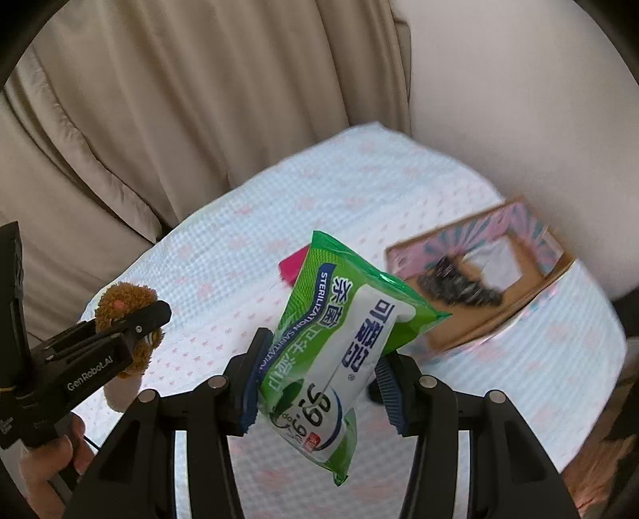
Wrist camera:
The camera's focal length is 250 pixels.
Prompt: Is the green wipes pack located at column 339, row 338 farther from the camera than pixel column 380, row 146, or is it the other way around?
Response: pixel column 380, row 146

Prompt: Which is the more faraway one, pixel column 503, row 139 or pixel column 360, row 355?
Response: pixel column 503, row 139

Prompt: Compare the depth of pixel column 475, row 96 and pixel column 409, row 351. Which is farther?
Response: pixel column 475, row 96

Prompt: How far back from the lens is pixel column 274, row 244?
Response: around 54.7 centimetres

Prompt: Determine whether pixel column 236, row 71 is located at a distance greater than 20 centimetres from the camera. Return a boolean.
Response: true

